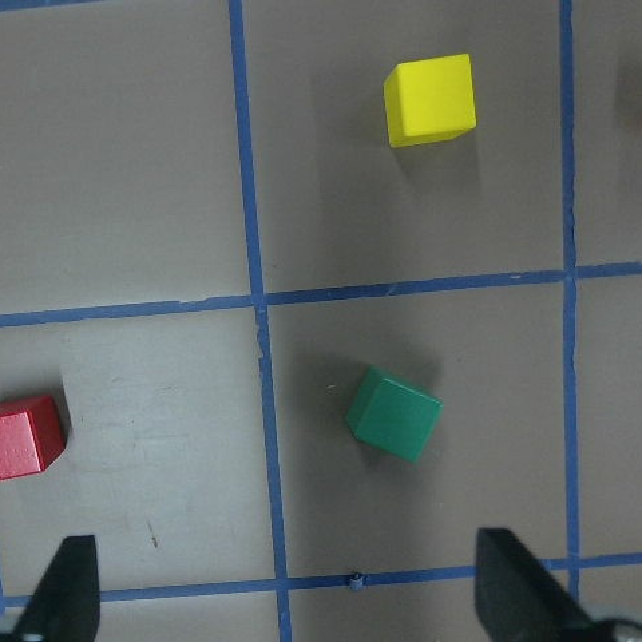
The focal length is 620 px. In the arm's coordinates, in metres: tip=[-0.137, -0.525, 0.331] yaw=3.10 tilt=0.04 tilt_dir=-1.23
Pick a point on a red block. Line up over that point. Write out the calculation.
Red block: pixel (18, 438)
Spot straight below the gripper: (260, 365)
Error right in the image ≈ -0.178 m
Error up in the image ≈ -0.042 m
Image right, in the arm's axes = (cos(yaw), sin(yaw)) = (cos(3.10), sin(3.10)) = (-0.999, 0.042)
Image up, in the arm's axes = (-sin(yaw), cos(yaw)) = (-0.042, -0.999)
Move = error right · image right + error up · image up = -0.178 · (-0.999, 0.042) + (-0.042) · (-0.042, -0.999) = (0.180, 0.034) m
Goal = tip + move = (-0.137, -0.525) + (0.180, 0.034) = (0.043, -0.491) m
Length of the move = √(0.180² + 0.034²) = 0.183 m
Already lined up (within 0.02 m)? 0.183 ≥ 0.02, so no
